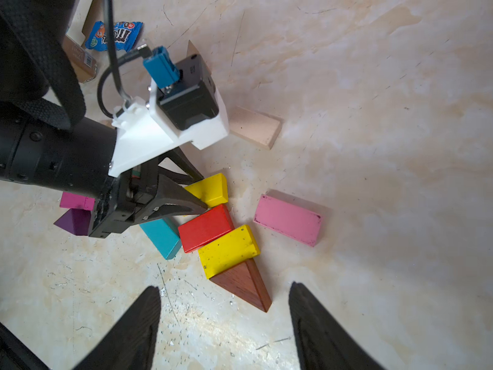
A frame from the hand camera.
Operator: check: width of the pink block at pixel 291,220 < 0.57 inches?
Robot: No
Operator: Please tell me how long the pink block at pixel 291,220 is. (in inches) Answer in a sentence.
Robot: That's around 2.4 inches.
Operator: Quick one: the teal wooden block at pixel 160,230 or the purple triangle at pixel 73,221, which is farther out from the camera? Answer in a sentence.
Robot: The purple triangle sits farther back.
Operator: Work out how far the pink block at pixel 291,220 is from the camera's viewpoint. (in inches) Answer in a sentence.
Robot: It's 8.0 inches away.
